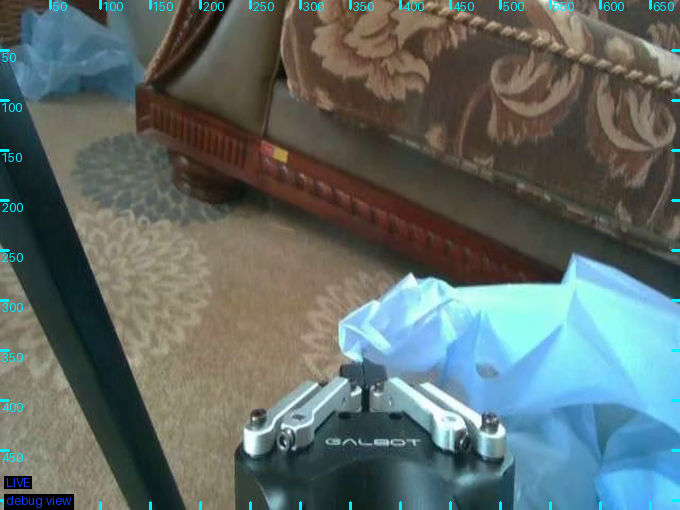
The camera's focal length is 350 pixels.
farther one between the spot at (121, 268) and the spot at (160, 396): the spot at (121, 268)
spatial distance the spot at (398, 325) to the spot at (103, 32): 43.1in
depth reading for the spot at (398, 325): 8.3in
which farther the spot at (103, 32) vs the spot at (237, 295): the spot at (103, 32)
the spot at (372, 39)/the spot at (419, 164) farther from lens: the spot at (419, 164)
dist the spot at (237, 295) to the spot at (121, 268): 7.6in
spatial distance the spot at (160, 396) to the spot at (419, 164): 20.3in
